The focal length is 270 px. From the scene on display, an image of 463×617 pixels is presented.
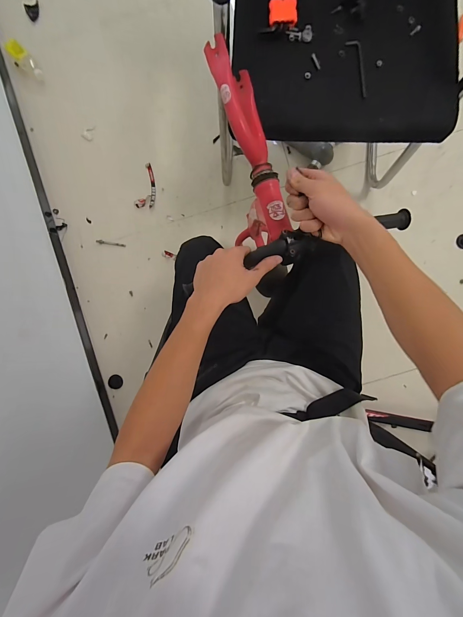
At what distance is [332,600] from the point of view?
183 millimetres

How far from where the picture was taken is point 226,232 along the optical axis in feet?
3.412

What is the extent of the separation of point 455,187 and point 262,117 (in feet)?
2.811

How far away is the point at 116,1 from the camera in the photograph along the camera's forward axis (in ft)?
3.173

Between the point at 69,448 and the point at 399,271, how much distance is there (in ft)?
3.361

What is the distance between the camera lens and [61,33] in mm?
1020

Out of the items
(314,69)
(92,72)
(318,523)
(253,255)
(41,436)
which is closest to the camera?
(318,523)

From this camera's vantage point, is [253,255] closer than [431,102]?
Yes

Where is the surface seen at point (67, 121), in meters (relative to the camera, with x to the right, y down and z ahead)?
(-0.615, -0.701, 1.029)

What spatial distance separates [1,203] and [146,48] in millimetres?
713

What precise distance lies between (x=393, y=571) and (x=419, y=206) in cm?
117.5

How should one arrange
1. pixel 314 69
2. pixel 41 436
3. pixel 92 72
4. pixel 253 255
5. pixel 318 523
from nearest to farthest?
pixel 318 523 → pixel 253 255 → pixel 314 69 → pixel 41 436 → pixel 92 72

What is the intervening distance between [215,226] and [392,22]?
675 millimetres

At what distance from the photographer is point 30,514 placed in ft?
2.609

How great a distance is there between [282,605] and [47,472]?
0.910m

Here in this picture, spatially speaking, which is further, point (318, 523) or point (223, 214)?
point (223, 214)

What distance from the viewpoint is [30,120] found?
1.037m

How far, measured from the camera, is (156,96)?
97.6cm

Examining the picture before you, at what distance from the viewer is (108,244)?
1043 mm

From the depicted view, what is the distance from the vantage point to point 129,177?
1.033 metres

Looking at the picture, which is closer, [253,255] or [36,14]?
[253,255]

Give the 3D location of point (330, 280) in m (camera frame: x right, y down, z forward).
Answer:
(0.214, -0.061, 0.594)

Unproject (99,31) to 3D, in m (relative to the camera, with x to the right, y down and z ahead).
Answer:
(-0.465, -0.976, 0.967)
